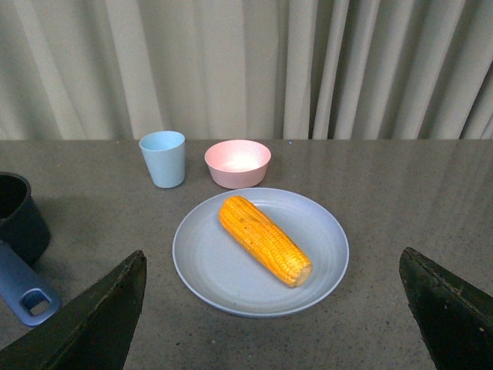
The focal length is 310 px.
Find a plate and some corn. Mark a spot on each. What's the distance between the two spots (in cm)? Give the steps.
Plate: at (209, 266), depth ≈ 38.8 cm
Corn: at (263, 240), depth ≈ 36.9 cm
Gap across the image ≈ 7.7 cm
Depth gap = 38.8 − 36.9 = 1.9 cm
Distance = √(gap across the image² + depth gap²) = √(7.7² + 1.9²) = 7.9 cm
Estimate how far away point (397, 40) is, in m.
0.58
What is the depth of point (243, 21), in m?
0.55
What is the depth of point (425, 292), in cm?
8.6
